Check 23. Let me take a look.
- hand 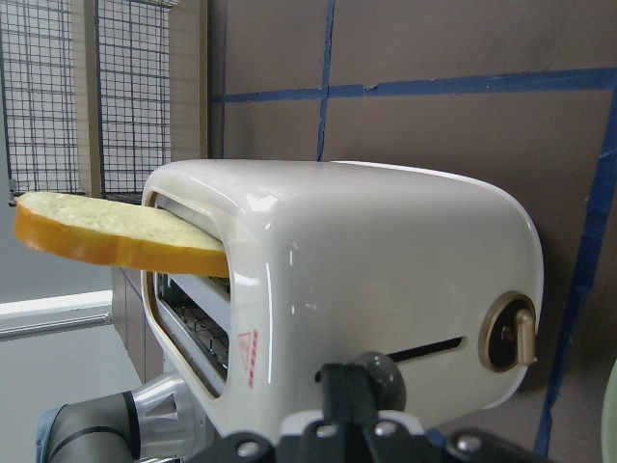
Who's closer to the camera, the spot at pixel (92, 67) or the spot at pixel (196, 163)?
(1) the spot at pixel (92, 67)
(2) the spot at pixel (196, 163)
(2) the spot at pixel (196, 163)

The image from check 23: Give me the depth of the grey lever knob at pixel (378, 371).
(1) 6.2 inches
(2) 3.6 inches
(1) 6.2 inches

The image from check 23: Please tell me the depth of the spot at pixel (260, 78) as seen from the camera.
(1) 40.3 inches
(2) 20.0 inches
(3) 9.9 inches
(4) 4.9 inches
(2) 20.0 inches

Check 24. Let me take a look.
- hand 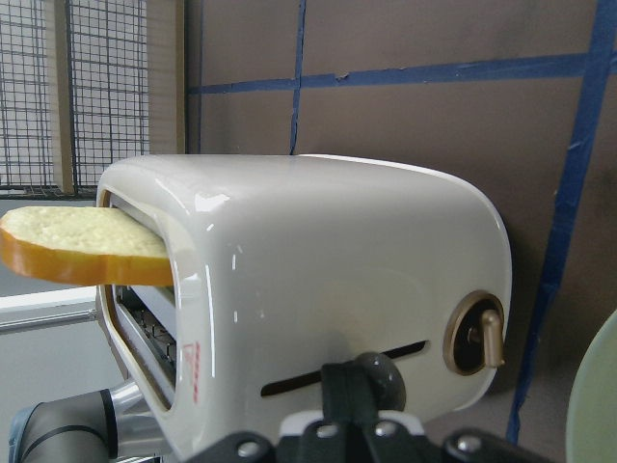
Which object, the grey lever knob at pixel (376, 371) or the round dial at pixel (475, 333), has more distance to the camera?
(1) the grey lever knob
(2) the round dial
(2) the round dial

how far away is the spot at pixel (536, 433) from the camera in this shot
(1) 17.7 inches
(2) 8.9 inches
(2) 8.9 inches

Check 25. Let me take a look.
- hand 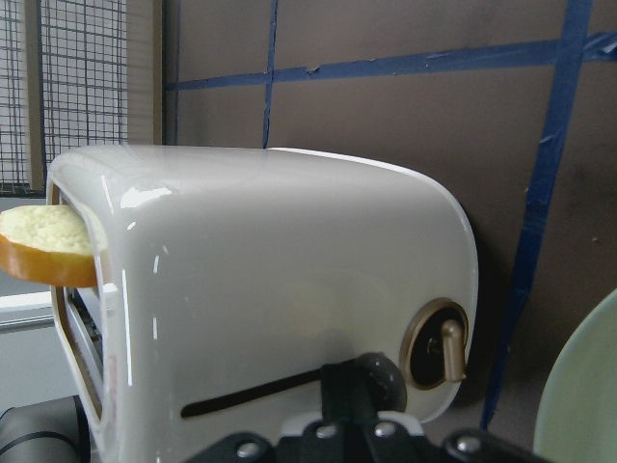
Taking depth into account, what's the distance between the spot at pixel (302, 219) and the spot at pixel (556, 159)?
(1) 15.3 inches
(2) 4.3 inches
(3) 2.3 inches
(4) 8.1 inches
(2) 4.3 inches

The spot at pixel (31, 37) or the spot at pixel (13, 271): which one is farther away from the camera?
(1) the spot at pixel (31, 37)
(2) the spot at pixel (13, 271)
(1) the spot at pixel (31, 37)

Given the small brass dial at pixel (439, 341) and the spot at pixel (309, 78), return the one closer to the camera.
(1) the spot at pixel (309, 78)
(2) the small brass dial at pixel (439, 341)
(2) the small brass dial at pixel (439, 341)

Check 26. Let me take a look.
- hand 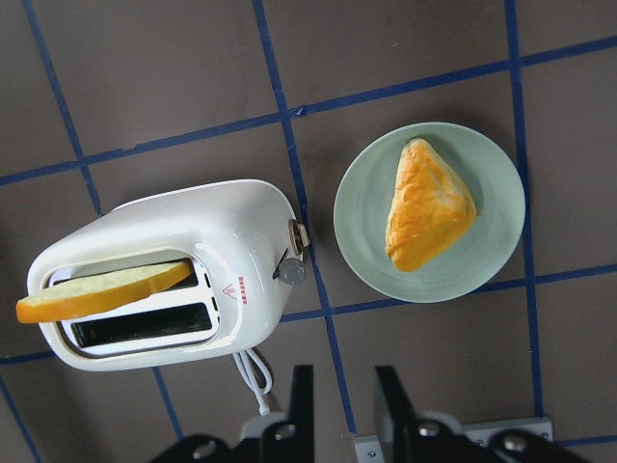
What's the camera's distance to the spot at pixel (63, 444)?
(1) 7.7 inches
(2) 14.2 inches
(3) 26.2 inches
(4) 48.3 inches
(3) 26.2 inches

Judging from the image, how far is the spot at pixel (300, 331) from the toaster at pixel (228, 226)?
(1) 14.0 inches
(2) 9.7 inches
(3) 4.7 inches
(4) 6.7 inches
(2) 9.7 inches

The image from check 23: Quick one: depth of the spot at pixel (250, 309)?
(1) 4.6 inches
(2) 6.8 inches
(2) 6.8 inches

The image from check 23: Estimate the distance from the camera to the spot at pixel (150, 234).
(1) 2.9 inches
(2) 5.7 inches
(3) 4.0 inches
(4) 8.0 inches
(4) 8.0 inches

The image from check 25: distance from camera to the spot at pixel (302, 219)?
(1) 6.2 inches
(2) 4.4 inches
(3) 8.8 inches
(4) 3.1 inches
(1) 6.2 inches

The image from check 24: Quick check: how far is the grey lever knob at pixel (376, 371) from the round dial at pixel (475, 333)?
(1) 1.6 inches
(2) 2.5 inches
(2) 2.5 inches

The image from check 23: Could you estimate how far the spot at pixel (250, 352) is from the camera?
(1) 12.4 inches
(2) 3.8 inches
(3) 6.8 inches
(3) 6.8 inches

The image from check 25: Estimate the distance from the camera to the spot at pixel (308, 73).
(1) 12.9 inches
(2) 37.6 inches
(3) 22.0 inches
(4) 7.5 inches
(1) 12.9 inches

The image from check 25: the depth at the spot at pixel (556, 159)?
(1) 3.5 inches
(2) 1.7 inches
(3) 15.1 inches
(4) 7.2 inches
(4) 7.2 inches

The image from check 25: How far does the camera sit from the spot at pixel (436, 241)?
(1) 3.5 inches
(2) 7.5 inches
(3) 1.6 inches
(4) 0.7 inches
(2) 7.5 inches

